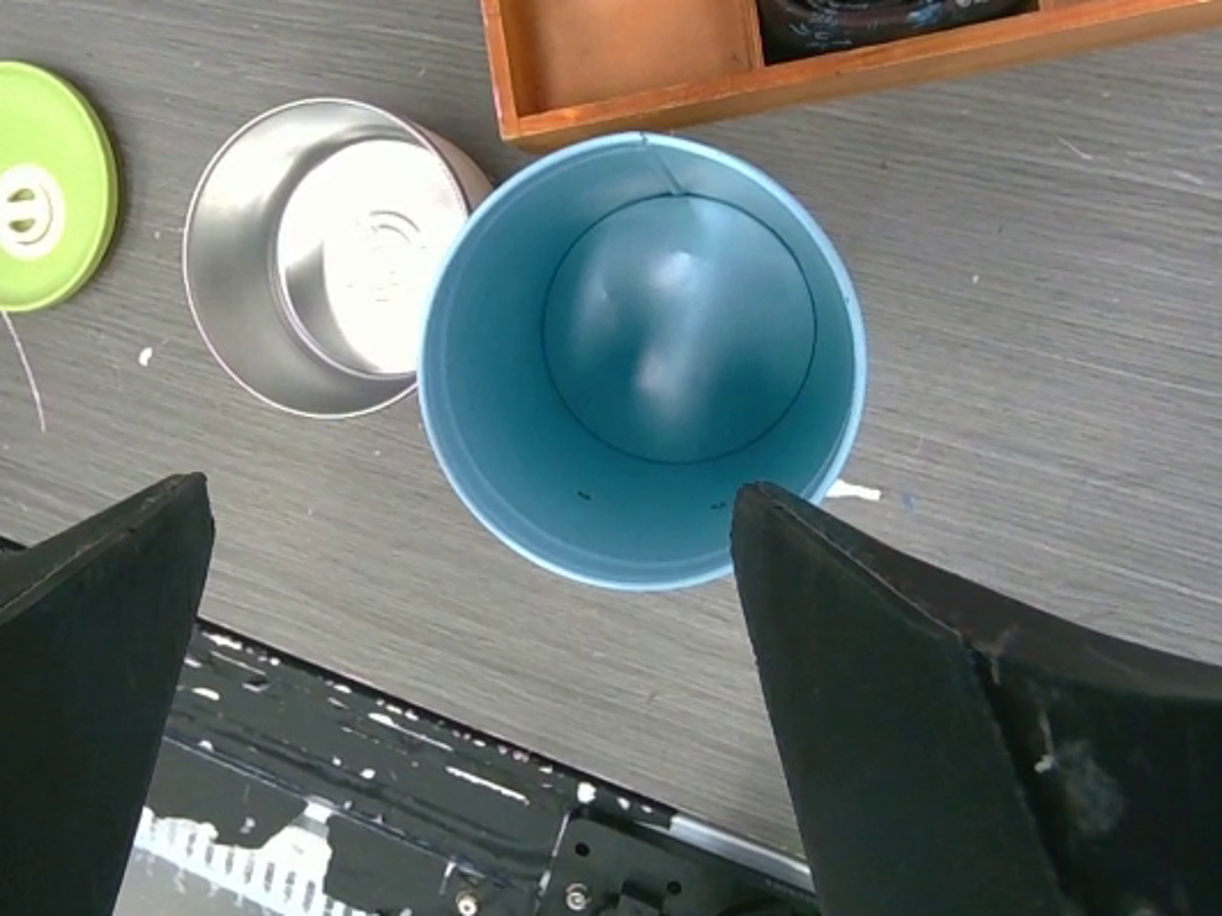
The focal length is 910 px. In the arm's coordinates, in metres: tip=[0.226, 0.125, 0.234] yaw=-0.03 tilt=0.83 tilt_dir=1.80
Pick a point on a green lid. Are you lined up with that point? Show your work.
Green lid: at (14, 189)
Going straight down, the gripper lands at: (626, 389)
Gap right in the picture ≈ -0.284 m
Gap up in the picture ≈ 0.089 m
Picture right, in the arm's axes = (cos(yaw), sin(yaw)) = (cos(-0.03), sin(-0.03)) = (1.000, -0.030)
Picture up, in the arm's axes = (-sin(yaw), cos(yaw)) = (0.030, 1.000)
Move = gap right · picture right + gap up · picture up = -0.284 · (1.000, -0.030) + 0.089 · (0.030, 1.000) = (-0.281, 0.098) m
Goal = tip + move = (0.226, 0.125) + (-0.281, 0.098) = (-0.055, 0.223) m
Distance to move = √((-0.281)² + 0.098²) = 0.298 m
Lined up (within 0.02 m)? 0.298 ≥ 0.02, so no
